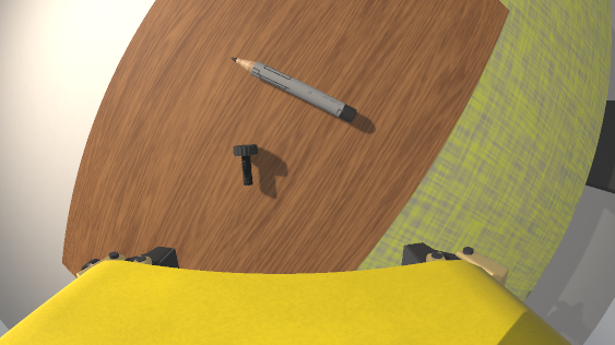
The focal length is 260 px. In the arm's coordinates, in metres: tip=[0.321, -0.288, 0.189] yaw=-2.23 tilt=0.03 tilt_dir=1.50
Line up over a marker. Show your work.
Marker: at (298, 88)
Spot straight below the gripper: (299, 183)
Error right in the image ≈ 0.003 m
Error up in the image ≈ 0.093 m
Image right, in the arm's axes = (cos(yaw), sin(yaw)) = (cos(-2.23), sin(-2.23)) = (-0.612, -0.790)
Image up, in the arm's axes = (-sin(yaw), cos(yaw)) = (0.790, -0.612)
Move = error right · image right + error up · image up = 0.003 · (-0.612, -0.790) + 0.093 · (0.790, -0.612) = (0.072, -0.059) m
Target = tip + move = (0.321, -0.288) + (0.072, -0.059) = (0.393, -0.347) m
Length of the move = √(0.072² + (-0.059)²) = 0.093 m
Lined up before moving (within 0.02 m)? 0.093 ≥ 0.02, so no
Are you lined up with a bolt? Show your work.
Bolt: at (245, 154)
Spot straight below the gripper: (299, 183)
Error right in the image ≈ -0.049 m
Error up in the image ≈ 0.033 m
Image right, in the arm's axes = (cos(yaw), sin(yaw)) = (cos(-2.23), sin(-2.23)) = (-0.612, -0.790)
Image up, in the arm's axes = (-sin(yaw), cos(yaw)) = (0.790, -0.612)
Move = error right · image right + error up · image up = -0.049 · (-0.612, -0.790) + 0.033 · (0.790, -0.612) = (0.056, 0.019) m
Target = tip + move = (0.321, -0.288) + (0.056, 0.019) = (0.377, -0.269) m
Length of the move = √(0.056² + 0.019²) = 0.059 m
Lined up (within 0.02 m)? 0.059 ≥ 0.02, so no
